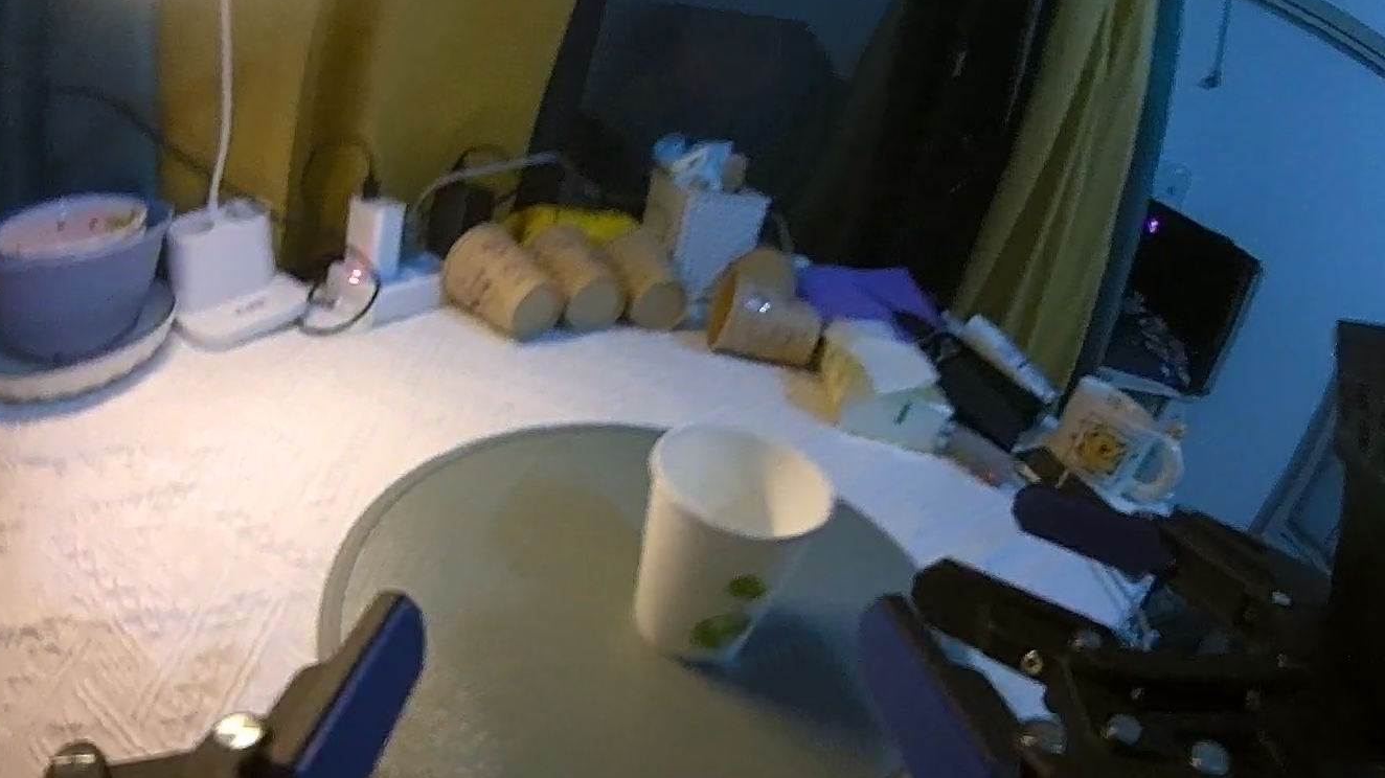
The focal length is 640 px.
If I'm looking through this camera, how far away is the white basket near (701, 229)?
607 mm
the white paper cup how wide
59 mm
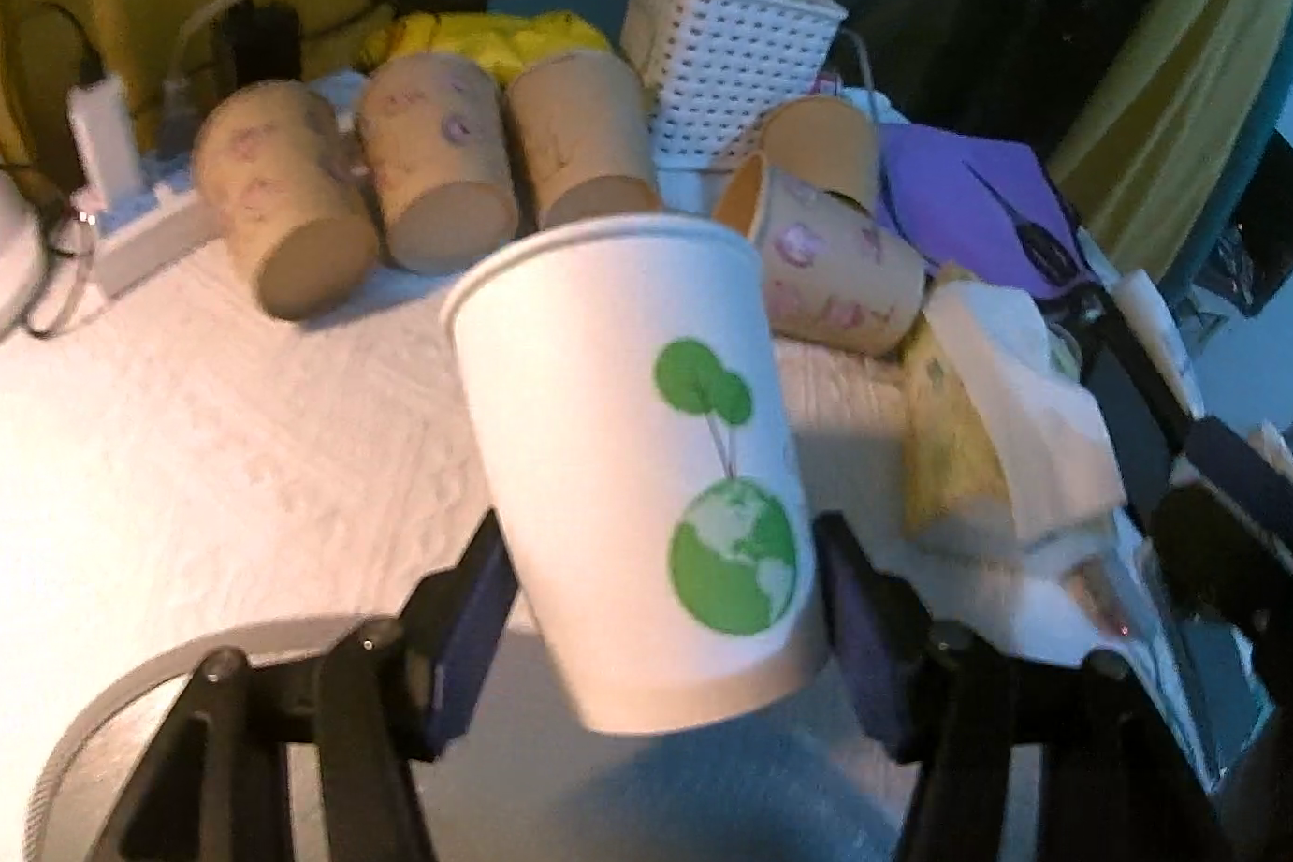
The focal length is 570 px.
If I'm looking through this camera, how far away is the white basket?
259 mm
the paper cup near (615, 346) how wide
56 mm
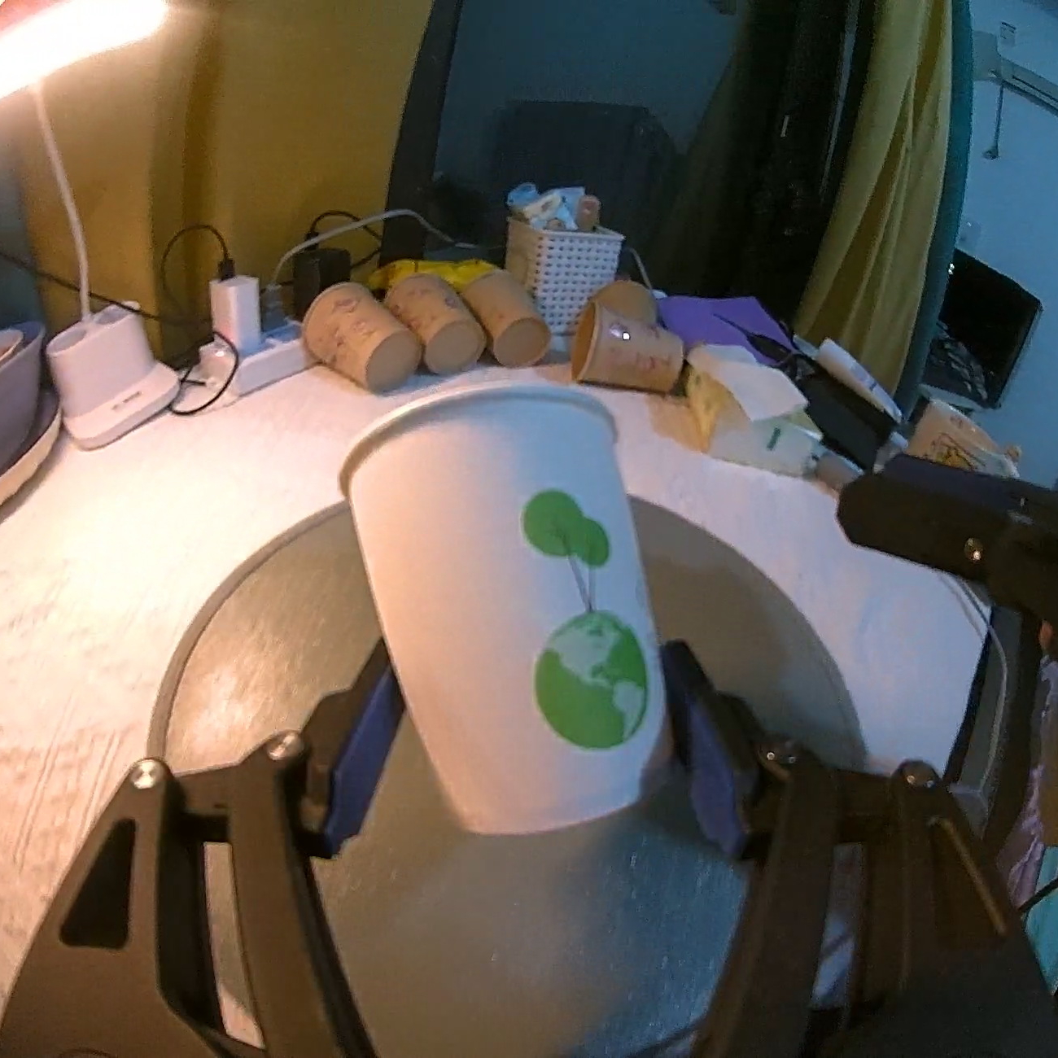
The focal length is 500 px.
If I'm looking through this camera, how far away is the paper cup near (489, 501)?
91 mm
